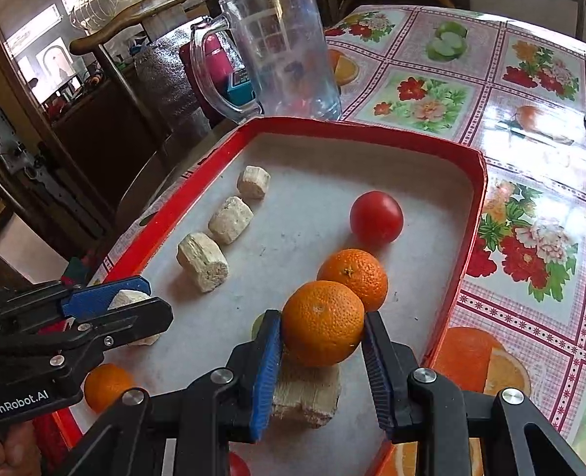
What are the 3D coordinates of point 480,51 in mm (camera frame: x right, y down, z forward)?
(215, -224, 255)

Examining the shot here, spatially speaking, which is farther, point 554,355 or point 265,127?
point 265,127

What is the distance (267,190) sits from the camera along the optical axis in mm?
237

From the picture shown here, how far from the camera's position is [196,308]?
0.190m

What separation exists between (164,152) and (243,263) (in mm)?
334

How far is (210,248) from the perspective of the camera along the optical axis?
0.619ft

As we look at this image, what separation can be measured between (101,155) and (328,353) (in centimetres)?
119.4

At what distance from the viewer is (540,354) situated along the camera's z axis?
4.26 inches

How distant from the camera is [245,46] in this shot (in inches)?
8.74

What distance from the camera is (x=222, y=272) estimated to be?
0.629ft

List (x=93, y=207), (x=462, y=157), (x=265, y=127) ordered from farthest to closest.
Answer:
(x=93, y=207)
(x=265, y=127)
(x=462, y=157)

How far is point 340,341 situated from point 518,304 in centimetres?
10.8

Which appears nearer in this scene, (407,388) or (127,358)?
(407,388)

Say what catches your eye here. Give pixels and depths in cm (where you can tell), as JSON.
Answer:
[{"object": "red-rimmed tray", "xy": [474, 208], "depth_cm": 15.1}, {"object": "clear glass jug", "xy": [273, 56]}, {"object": "red tomato", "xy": [376, 218], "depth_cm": 16.2}]

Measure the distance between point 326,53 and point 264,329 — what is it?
9.32 inches

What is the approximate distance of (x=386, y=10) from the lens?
1.078 feet

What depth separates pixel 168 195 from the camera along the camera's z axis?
0.947ft

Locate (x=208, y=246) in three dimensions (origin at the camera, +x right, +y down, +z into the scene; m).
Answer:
(-0.055, 0.006, 0.190)
